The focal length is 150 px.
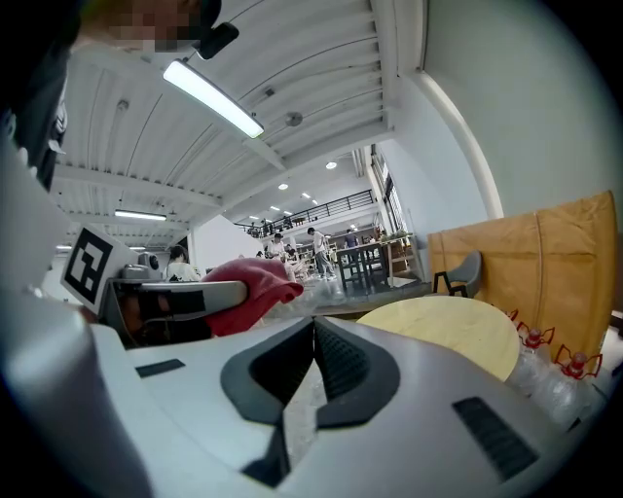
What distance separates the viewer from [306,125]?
1813 mm

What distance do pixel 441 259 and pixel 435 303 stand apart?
1317mm

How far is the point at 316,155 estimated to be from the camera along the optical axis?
2.249 m

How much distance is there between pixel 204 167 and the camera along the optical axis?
2017mm

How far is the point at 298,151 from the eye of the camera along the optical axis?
7.700 feet

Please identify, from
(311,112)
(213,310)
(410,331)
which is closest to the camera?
(213,310)

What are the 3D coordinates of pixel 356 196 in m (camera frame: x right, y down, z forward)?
(1.542, -1.642, 4.954)

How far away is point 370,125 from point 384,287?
2.675m

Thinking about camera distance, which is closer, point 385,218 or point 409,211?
point 409,211

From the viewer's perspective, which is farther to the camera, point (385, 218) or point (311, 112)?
point (385, 218)

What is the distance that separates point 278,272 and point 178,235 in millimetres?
5862

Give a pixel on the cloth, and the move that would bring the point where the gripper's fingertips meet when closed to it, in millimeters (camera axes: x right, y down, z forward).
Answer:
(266, 286), offset (-46, -4, 50)

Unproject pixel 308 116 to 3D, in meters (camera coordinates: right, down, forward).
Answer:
(-0.075, -1.755, 1.641)

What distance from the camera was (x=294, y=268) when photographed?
12.004 ft

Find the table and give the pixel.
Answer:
[453, 329]

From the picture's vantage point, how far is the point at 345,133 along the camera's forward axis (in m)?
2.061

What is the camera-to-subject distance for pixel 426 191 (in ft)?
5.085

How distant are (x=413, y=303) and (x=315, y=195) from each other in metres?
5.021

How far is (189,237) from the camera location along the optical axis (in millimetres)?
3731
